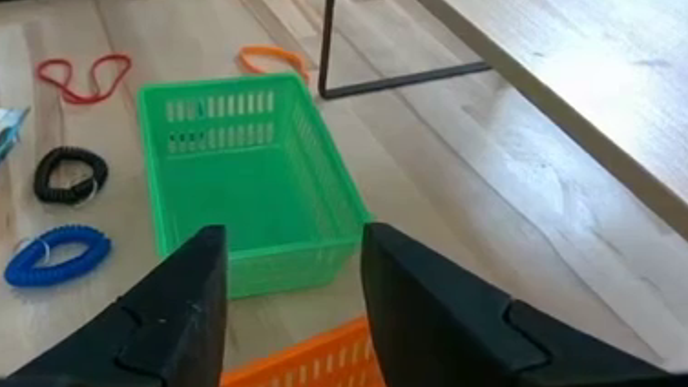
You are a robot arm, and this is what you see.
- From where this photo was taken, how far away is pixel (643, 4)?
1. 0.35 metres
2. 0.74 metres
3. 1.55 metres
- 1
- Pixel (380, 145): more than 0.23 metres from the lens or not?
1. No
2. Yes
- 2
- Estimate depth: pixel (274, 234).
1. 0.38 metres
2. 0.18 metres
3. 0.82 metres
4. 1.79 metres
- 1
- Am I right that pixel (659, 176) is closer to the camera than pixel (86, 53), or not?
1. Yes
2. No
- 1
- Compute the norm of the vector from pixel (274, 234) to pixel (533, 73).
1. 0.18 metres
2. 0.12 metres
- 1
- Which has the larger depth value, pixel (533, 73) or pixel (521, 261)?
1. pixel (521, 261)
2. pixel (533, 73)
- 1
